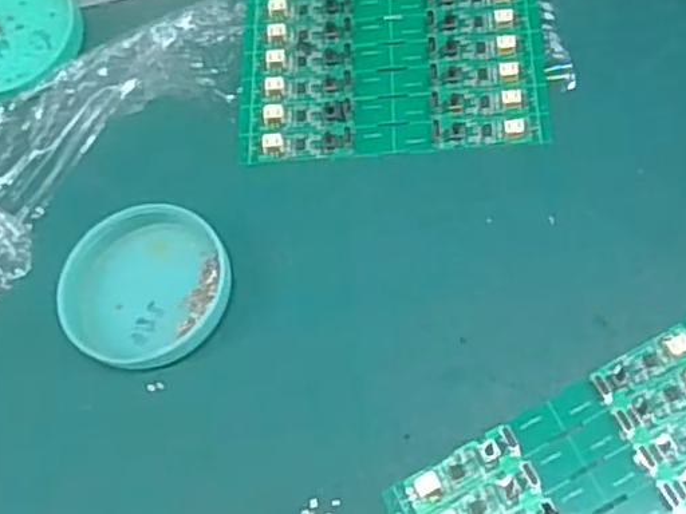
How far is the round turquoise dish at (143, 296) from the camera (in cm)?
33.0
